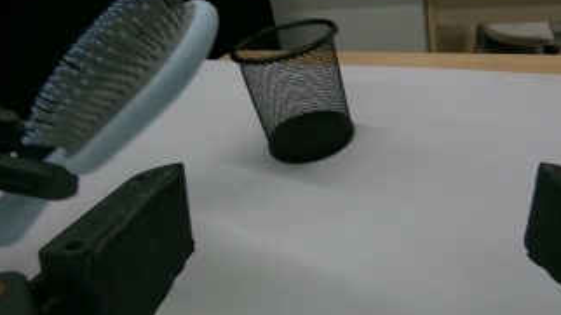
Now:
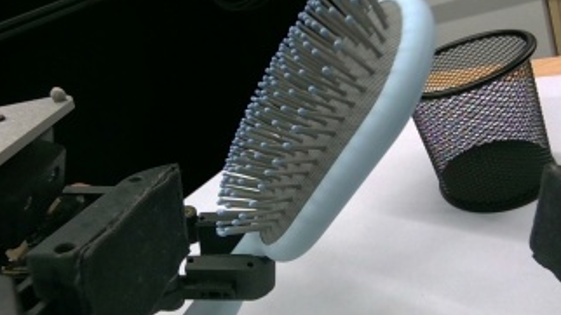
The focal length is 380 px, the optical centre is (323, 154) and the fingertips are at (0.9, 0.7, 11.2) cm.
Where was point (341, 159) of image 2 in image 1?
[134, 101]
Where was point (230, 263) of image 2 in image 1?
[36, 167]
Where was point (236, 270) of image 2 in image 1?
[39, 173]
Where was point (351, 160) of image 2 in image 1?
[142, 103]
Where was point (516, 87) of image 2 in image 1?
[321, 64]
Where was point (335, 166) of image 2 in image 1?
[129, 105]
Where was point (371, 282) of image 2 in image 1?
[199, 215]
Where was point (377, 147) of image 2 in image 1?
[164, 94]
